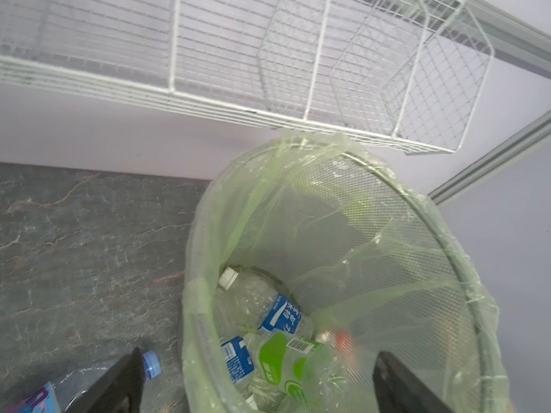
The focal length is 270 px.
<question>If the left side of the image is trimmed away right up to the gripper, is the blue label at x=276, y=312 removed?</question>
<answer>no</answer>
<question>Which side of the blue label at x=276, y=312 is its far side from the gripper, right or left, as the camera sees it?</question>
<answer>right</answer>
